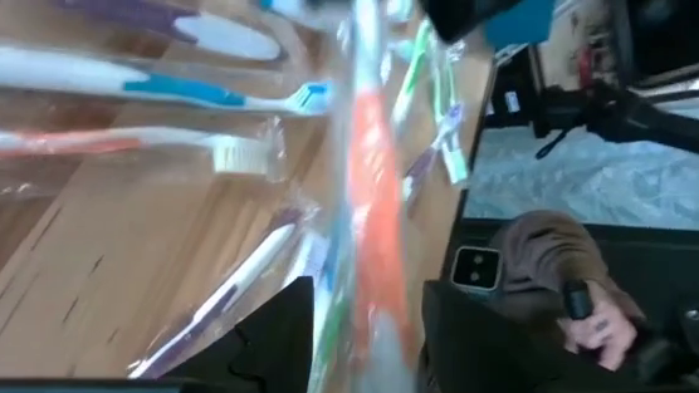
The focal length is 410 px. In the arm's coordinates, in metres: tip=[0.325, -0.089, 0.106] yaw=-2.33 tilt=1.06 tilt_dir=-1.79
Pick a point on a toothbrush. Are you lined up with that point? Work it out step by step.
Toothbrush: at (216, 33)
Spot straight below the gripper: (156, 293)
Offset right in the picture ≈ 0.011 m
Offset up in the picture ≈ 0.111 m
Picture right, in the arm's axes = (cos(yaw), sin(yaw)) = (cos(-2.33), sin(-2.33)) = (-0.688, -0.725)
Picture up, in the arm's axes = (-sin(yaw), cos(yaw)) = (0.725, -0.688)
Move = offset right * picture right + offset up * picture up = 0.011 * (-0.688, -0.725) + 0.111 * (0.725, -0.688) = (0.073, -0.084) m
New position = tip + move = (0.325, -0.089) + (0.073, -0.084) = (0.398, -0.173) m
Length of the move = sqrt(0.073^2 + (-0.084)^2) = 0.111 m
Lined up (within 0.02 m)? 0.111 >= 0.02, so no
